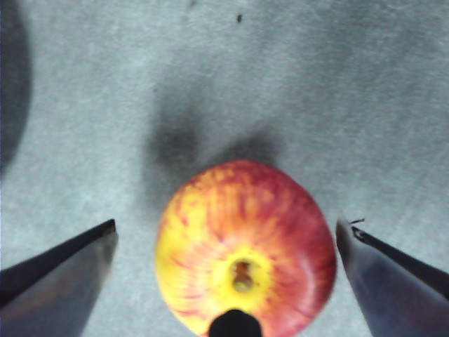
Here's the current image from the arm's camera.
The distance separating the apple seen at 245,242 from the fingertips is 0.03m.
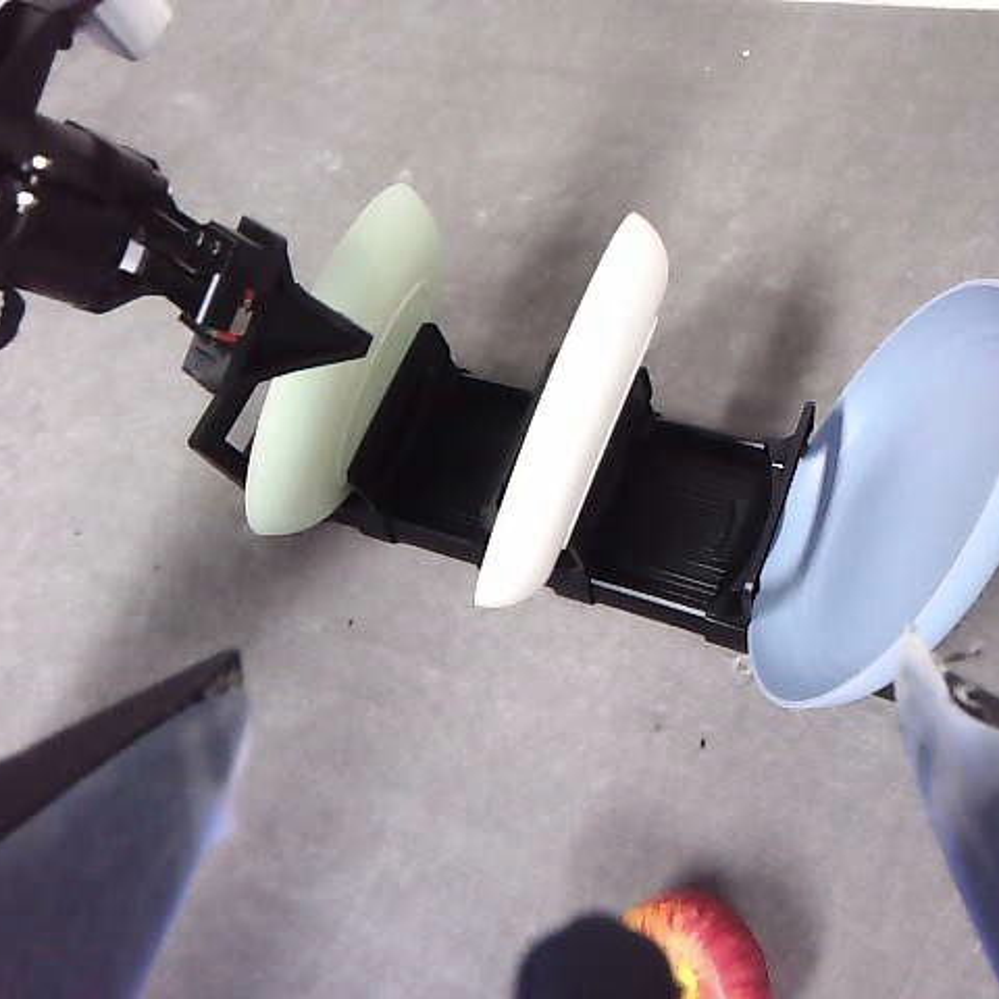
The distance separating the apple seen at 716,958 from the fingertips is 0.29m.
